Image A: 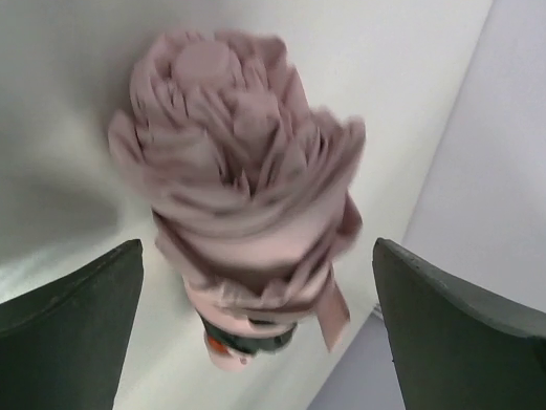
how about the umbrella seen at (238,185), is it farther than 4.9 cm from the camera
Yep.
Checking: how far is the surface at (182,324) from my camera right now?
22 cm.
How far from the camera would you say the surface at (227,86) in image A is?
12 cm.
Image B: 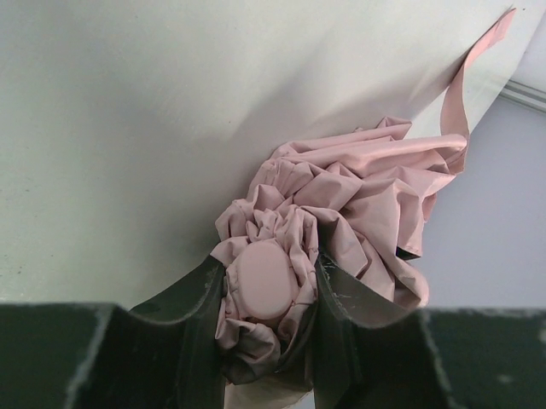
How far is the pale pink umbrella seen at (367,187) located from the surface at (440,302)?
67 cm.
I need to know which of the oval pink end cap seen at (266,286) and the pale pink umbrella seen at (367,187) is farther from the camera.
The pale pink umbrella.
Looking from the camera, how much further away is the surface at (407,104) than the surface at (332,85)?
10 cm.
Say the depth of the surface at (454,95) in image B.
31 cm.
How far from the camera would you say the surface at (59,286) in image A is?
10 cm.
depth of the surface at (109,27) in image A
10 cm.
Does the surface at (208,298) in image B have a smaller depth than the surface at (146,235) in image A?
Yep.
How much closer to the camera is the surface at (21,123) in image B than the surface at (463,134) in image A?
57 cm.
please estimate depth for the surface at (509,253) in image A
74 cm.
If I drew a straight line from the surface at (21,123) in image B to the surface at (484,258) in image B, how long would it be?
80 cm.
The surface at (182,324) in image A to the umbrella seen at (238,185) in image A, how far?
14 cm.
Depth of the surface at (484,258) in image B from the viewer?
69 cm.
